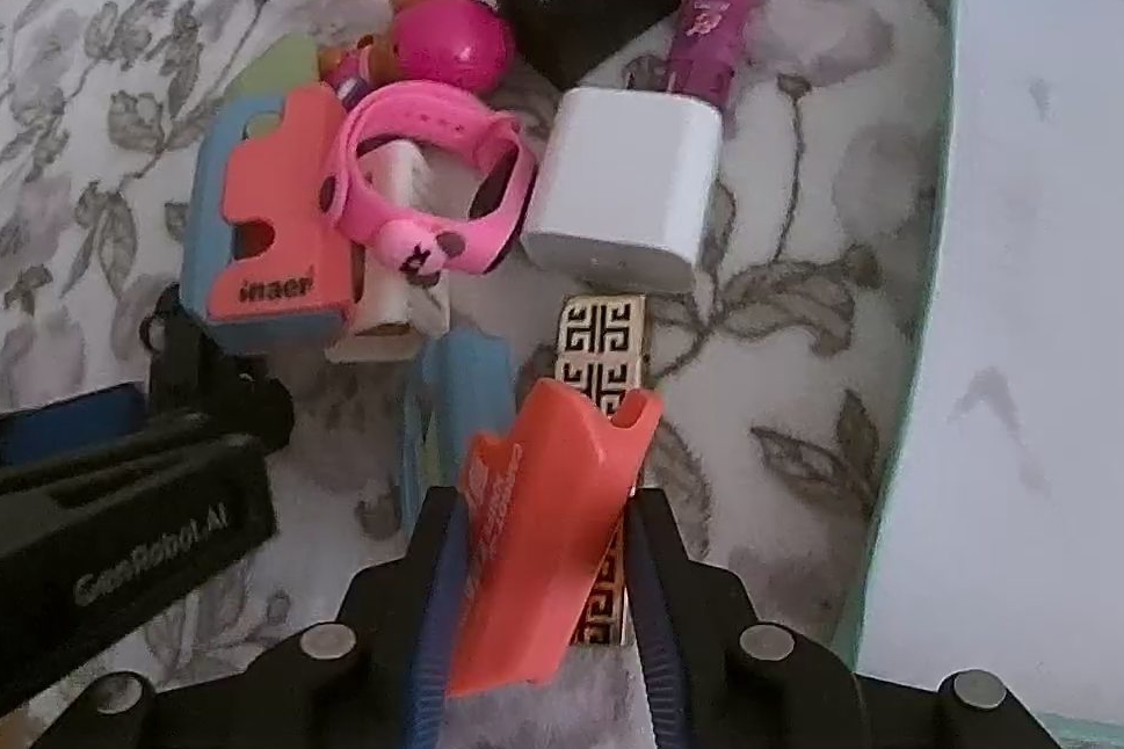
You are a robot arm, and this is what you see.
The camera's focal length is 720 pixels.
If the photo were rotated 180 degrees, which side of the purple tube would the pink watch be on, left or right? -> right
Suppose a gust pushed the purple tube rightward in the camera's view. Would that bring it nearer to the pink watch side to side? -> no
